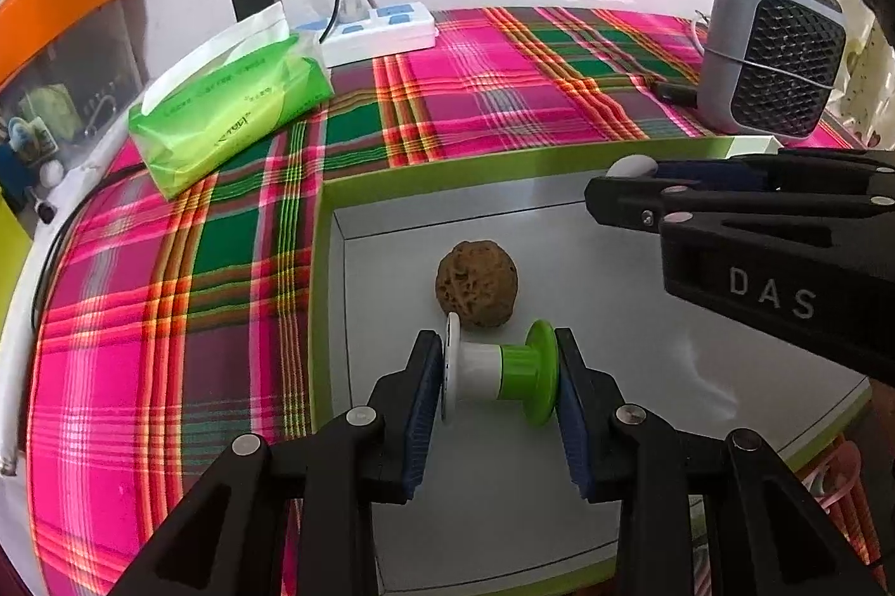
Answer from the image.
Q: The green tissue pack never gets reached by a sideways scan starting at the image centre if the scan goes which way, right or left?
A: right
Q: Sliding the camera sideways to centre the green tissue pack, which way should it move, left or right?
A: left
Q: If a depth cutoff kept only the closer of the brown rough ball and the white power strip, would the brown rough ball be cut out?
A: no
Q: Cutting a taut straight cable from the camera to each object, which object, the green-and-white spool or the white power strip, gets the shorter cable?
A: the green-and-white spool
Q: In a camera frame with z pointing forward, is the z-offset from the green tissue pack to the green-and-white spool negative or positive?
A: negative
